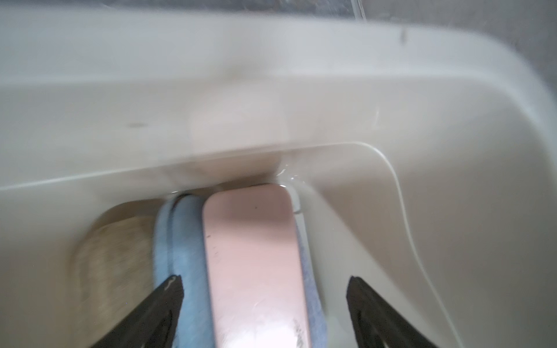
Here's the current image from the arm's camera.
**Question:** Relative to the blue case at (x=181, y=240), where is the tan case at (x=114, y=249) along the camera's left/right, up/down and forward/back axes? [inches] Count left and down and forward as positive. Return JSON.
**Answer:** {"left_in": 1.6, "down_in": 0.2, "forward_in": -0.2}

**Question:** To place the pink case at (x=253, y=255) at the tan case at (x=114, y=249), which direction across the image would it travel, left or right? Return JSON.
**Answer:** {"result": "left"}

